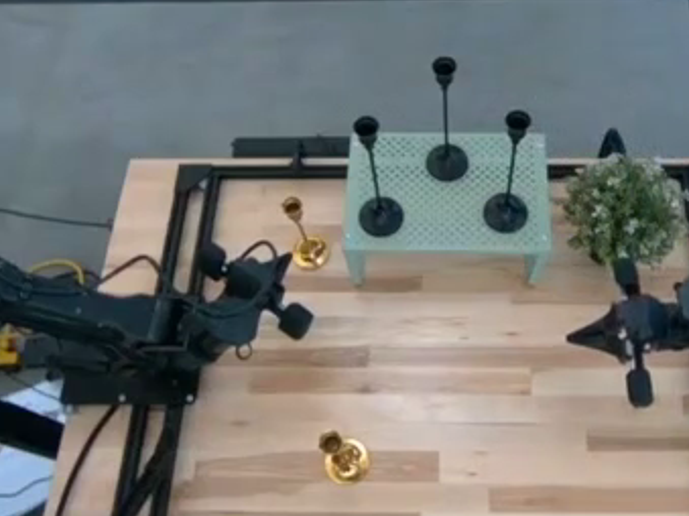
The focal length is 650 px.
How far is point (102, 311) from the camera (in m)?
0.820
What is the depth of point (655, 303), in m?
0.800
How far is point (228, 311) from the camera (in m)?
0.808
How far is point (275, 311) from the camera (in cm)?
92.3
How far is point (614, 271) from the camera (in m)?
0.859
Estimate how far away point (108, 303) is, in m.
0.826
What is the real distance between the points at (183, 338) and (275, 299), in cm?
13.8
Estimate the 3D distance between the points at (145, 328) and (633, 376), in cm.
62.0
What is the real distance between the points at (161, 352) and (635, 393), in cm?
59.4
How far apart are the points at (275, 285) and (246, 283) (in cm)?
7.3
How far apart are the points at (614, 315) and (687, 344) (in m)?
0.095
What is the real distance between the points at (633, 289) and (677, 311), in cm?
7.0
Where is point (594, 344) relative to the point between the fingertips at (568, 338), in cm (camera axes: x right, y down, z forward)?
3.0, 0.5, -2.7
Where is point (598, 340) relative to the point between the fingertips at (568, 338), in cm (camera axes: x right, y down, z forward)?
3.4, -0.1, -3.0
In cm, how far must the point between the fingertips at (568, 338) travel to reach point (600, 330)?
4.6
